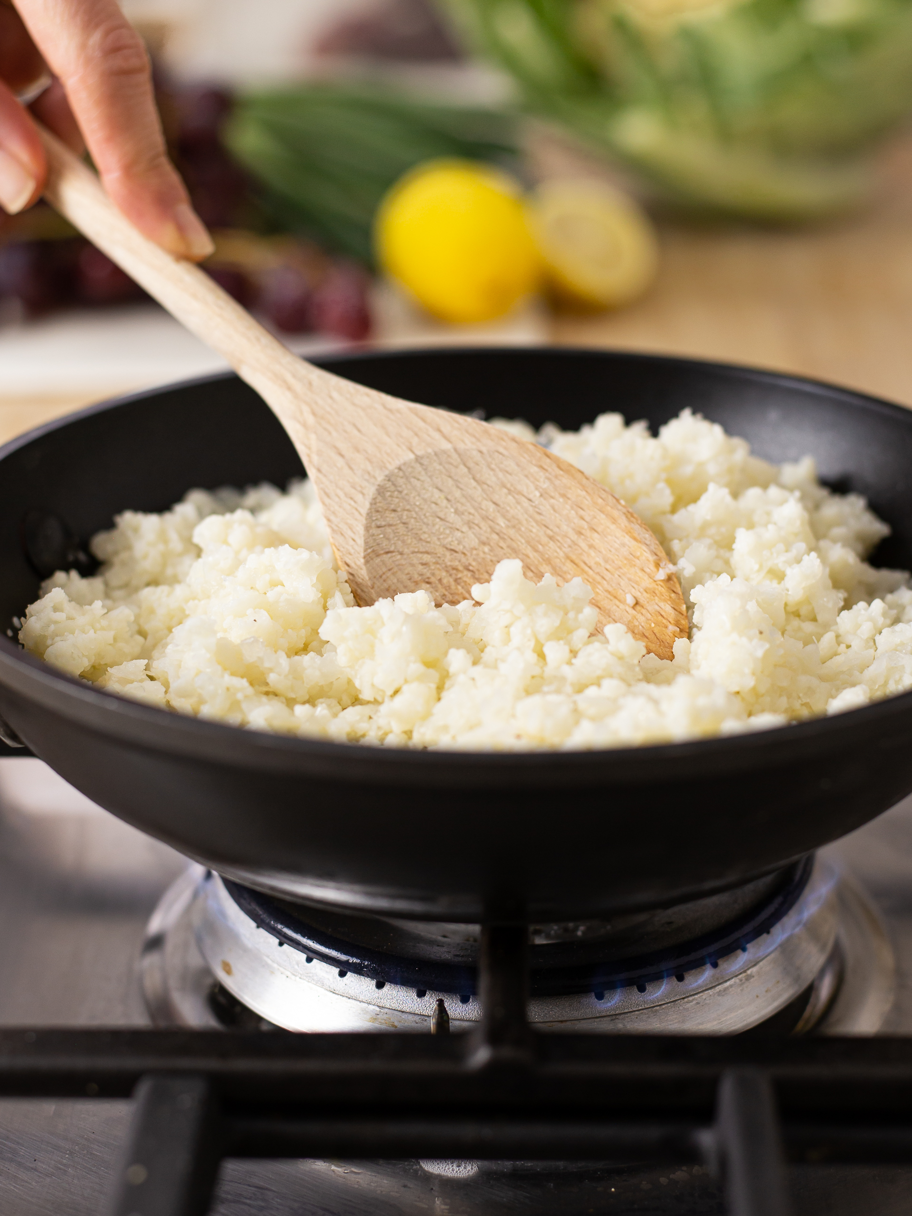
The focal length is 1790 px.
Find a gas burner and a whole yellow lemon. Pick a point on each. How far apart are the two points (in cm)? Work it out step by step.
Gas burner: at (574, 968), depth: about 41.0 cm
Whole yellow lemon: at (457, 240), depth: about 65.8 cm
Offset in the image plane: about 21.9 cm
Depth offset = 65.8 - 41.0 = 24.8 cm
Straight-line distance = sqrt(offset in the image plane^2 + depth offset^2) = sqrt(21.9^2 + 24.8^2) = 33.1 cm
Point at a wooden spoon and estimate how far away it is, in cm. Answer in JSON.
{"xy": [404, 459], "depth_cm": 44.1}
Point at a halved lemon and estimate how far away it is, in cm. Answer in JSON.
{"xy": [593, 243], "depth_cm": 70.7}
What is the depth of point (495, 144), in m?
0.758
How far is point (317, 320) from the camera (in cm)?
66.4
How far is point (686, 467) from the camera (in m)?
0.453
